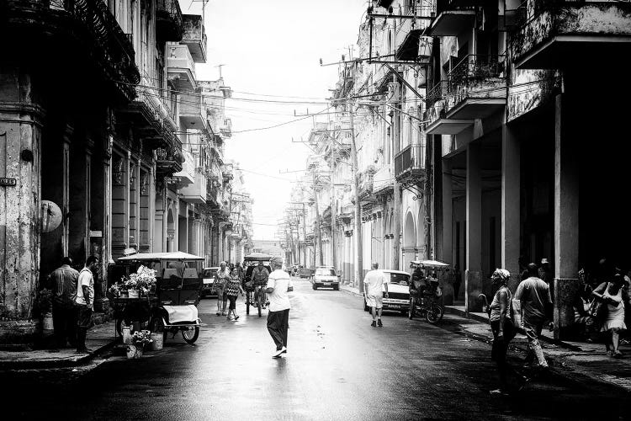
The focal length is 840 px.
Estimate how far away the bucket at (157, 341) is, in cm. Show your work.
Edges: (156, 332), (156, 351)
True span ≈ 35.9 cm
Span in the image = 351 - 332 = 19 px
Depth = focal length · true span / span in the image = 840 · 35.9 / 19 = 1587.2 cm
